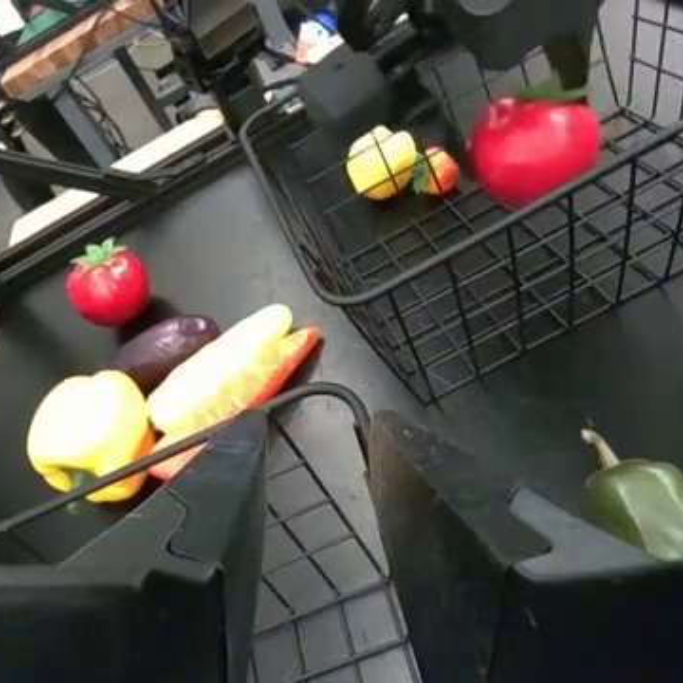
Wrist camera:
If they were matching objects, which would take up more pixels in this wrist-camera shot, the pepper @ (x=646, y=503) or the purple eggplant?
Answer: The pepper
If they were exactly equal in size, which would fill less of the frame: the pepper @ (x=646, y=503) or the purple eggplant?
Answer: The purple eggplant
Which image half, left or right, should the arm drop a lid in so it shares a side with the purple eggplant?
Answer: Left
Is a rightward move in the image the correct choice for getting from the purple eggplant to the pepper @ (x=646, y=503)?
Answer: Yes
